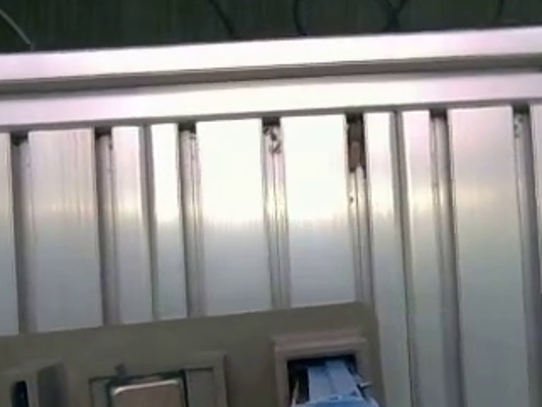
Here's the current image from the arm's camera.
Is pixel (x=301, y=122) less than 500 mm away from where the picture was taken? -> Yes.
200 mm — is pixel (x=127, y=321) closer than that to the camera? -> No.
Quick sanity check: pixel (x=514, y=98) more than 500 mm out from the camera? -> No.
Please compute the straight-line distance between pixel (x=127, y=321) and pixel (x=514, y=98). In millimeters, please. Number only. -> 212
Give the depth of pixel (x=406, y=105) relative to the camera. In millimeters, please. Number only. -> 323
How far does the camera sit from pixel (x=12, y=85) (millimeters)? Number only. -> 332
